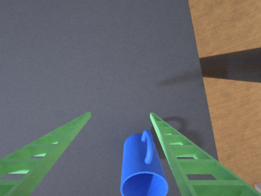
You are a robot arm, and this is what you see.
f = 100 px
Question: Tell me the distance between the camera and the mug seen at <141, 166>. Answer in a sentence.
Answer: The distance from the camera to the mug seen at <141, 166> is 15.1cm.

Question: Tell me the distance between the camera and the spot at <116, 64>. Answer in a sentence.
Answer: The distance from the camera to the spot at <116, 64> is 18.6cm.

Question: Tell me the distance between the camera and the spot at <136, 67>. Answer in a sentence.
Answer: The distance from the camera to the spot at <136, 67> is 18.8cm.

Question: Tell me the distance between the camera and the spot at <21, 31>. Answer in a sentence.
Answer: The distance from the camera to the spot at <21, 31> is 17.1cm.

